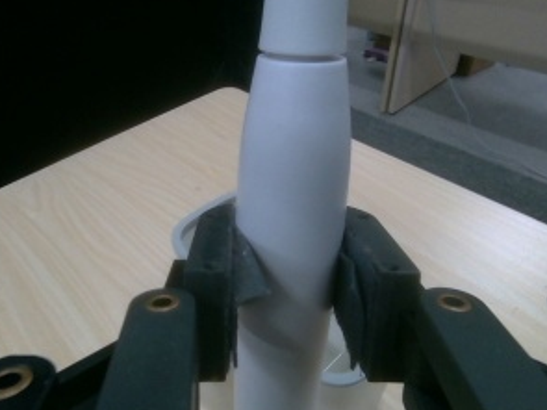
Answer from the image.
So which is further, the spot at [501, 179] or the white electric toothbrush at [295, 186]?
spot at [501, 179]
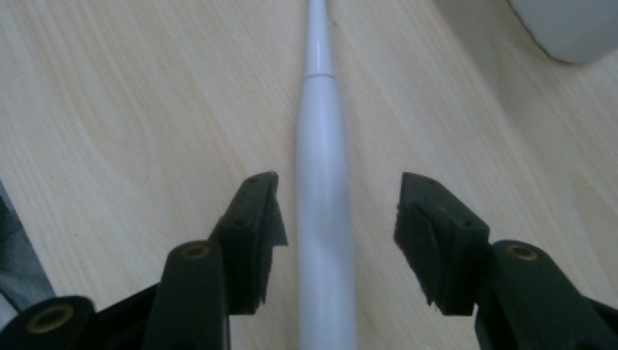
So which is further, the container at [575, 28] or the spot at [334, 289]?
container at [575, 28]
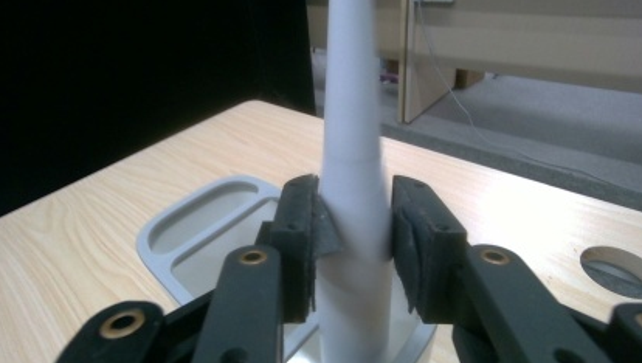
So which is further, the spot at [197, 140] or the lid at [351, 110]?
spot at [197, 140]
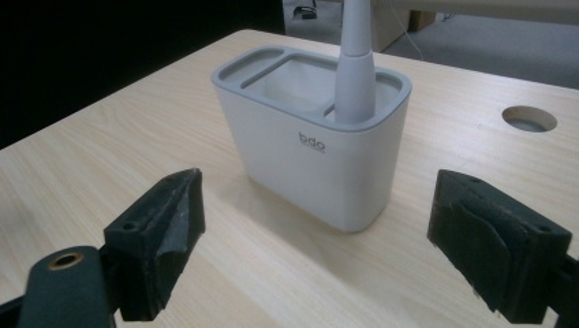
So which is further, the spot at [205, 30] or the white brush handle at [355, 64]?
spot at [205, 30]
